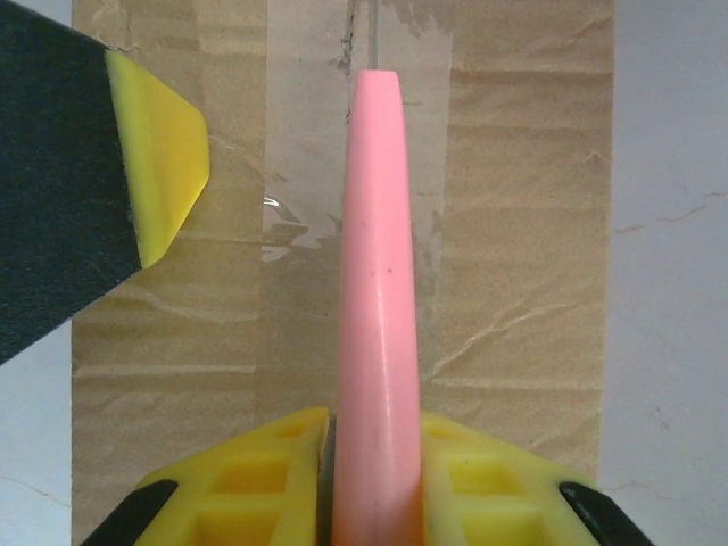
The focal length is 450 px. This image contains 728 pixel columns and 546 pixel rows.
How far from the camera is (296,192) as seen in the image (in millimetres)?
109

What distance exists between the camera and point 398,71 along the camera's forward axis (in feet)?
0.36

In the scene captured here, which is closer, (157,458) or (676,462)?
(157,458)

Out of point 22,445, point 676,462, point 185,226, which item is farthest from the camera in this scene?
point 676,462

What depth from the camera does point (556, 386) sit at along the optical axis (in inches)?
4.45

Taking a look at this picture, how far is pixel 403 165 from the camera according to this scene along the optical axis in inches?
2.93

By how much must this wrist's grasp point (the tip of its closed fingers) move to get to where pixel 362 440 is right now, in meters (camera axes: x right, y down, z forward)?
(-0.001, -0.011, -0.033)

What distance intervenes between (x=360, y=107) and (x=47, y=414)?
0.948 ft

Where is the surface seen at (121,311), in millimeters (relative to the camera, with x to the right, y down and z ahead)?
(-59, 9, 108)

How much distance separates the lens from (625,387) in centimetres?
28.5

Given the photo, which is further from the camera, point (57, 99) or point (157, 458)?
point (157, 458)

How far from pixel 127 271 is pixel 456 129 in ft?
0.26

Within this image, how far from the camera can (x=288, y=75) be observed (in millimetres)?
108

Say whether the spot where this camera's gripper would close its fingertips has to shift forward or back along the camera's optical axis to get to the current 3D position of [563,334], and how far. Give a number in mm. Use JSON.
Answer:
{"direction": "forward", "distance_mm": 19}

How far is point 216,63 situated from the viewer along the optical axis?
0.11m

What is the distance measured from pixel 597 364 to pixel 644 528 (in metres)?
0.26

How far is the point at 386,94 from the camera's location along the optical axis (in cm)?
7.7

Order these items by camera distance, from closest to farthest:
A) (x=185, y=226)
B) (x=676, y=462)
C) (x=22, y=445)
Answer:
(x=185, y=226), (x=22, y=445), (x=676, y=462)

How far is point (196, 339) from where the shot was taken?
0.11 metres

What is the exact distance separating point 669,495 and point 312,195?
32.5 centimetres

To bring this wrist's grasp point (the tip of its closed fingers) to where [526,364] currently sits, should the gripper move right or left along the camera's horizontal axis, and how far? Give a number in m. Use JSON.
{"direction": "right", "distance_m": 0.040}

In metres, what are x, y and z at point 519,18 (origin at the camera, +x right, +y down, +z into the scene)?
(0.039, -0.062, 0.109)

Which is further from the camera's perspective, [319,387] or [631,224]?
[631,224]

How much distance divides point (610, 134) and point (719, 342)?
259 millimetres

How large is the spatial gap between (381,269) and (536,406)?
7.1cm

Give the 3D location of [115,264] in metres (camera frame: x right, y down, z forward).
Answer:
(-0.042, -0.001, 0.075)

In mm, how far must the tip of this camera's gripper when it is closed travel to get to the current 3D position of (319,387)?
21
